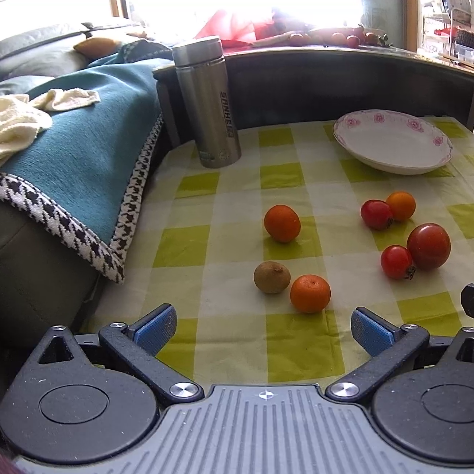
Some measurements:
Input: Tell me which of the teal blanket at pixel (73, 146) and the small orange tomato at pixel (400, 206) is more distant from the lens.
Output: small orange tomato
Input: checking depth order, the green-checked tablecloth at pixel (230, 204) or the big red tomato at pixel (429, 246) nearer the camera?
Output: big red tomato
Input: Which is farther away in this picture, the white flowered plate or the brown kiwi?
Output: white flowered plate
